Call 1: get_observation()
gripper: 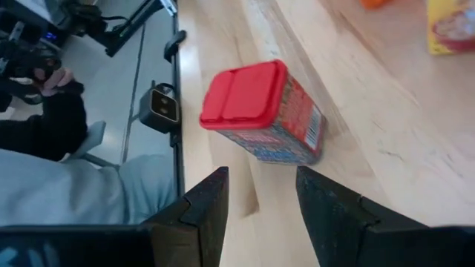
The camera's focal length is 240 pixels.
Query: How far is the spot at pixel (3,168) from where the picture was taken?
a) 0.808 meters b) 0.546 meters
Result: b) 0.546 meters
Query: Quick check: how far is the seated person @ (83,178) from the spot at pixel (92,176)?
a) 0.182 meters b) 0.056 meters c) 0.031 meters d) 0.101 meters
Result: c) 0.031 meters
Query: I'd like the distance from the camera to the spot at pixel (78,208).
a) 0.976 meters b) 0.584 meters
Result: b) 0.584 meters
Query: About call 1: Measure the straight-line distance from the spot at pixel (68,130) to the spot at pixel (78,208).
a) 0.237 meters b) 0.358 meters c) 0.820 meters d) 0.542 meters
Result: a) 0.237 meters
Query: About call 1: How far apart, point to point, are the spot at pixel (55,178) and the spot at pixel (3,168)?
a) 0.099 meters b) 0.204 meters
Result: a) 0.099 meters
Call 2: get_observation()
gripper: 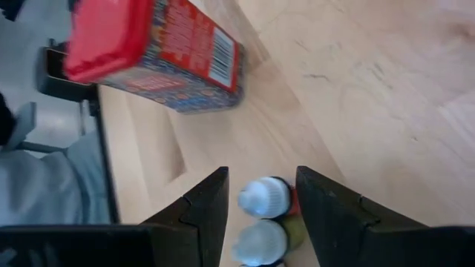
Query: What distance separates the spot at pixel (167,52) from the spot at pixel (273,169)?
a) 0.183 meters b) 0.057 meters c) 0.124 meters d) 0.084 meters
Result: d) 0.084 meters
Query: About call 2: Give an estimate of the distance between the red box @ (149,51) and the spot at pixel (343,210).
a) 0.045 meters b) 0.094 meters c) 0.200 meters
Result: b) 0.094 meters
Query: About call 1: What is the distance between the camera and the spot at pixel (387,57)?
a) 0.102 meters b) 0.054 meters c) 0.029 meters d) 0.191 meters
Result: d) 0.191 meters
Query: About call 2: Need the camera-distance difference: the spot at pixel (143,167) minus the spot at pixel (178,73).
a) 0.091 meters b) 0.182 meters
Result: a) 0.091 meters
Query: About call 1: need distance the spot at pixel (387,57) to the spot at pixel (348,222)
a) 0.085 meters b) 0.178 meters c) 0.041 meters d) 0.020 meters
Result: b) 0.178 meters
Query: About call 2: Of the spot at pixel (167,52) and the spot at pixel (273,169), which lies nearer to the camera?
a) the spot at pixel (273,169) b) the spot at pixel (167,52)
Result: b) the spot at pixel (167,52)
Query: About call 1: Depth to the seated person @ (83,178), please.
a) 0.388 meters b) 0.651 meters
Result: b) 0.651 meters
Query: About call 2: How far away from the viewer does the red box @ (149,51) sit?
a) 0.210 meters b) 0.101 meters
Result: b) 0.101 meters
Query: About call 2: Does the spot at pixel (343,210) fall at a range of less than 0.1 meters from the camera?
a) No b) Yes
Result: b) Yes
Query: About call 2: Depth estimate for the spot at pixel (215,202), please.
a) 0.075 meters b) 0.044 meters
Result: a) 0.075 meters
